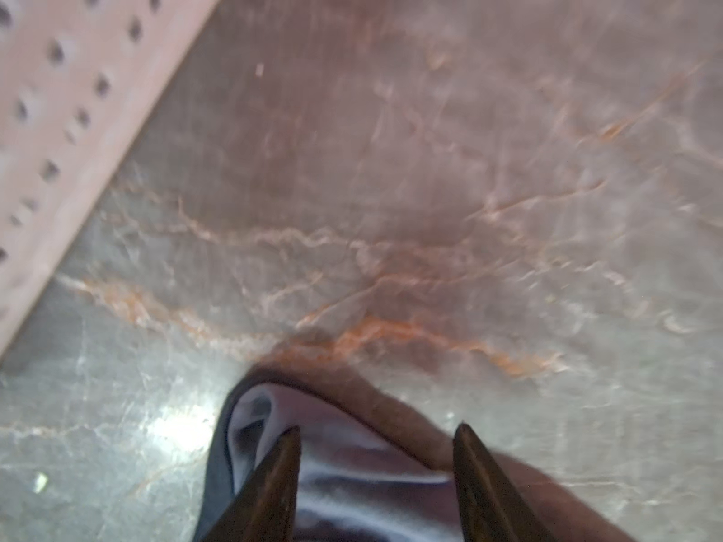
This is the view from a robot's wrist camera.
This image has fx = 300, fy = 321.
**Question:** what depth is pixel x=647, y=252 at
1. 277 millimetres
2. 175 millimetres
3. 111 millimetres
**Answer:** 3

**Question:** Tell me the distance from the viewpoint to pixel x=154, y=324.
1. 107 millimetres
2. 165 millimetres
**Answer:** 1

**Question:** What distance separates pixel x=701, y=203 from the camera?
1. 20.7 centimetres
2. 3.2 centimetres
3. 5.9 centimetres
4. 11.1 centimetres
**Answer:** 4

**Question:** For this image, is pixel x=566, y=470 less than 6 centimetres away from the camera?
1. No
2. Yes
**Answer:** 1

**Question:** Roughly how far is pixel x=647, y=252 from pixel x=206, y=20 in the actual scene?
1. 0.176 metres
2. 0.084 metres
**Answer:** 1

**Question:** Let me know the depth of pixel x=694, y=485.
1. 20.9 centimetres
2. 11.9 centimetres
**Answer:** 2

